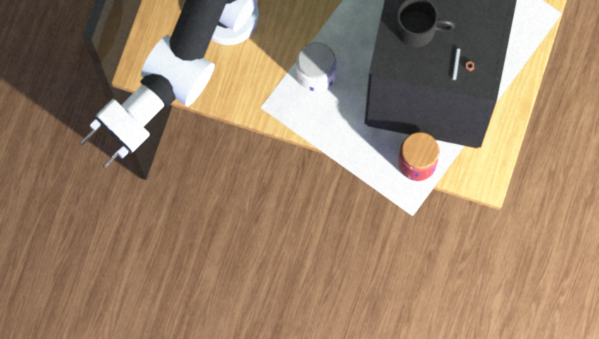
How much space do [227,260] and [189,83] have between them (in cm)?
128.3

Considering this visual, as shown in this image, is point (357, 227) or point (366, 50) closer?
point (366, 50)

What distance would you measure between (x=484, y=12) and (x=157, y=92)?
680 mm

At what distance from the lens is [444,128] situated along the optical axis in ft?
13.782

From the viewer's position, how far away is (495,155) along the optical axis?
4.303 metres

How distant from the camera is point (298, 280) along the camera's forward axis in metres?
5.188

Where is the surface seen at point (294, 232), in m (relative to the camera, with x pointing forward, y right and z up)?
(5.217, -0.012, -0.165)

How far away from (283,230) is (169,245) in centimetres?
30.3

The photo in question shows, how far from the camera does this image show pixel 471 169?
4296 mm

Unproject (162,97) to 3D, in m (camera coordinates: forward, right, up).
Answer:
(4.000, -0.277, 0.145)

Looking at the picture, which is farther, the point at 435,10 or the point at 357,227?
the point at 357,227

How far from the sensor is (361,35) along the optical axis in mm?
4366

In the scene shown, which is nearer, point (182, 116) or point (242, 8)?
point (242, 8)

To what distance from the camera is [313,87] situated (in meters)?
4.296

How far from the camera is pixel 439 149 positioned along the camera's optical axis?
4199mm

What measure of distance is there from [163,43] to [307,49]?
377mm

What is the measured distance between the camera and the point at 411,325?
5158mm
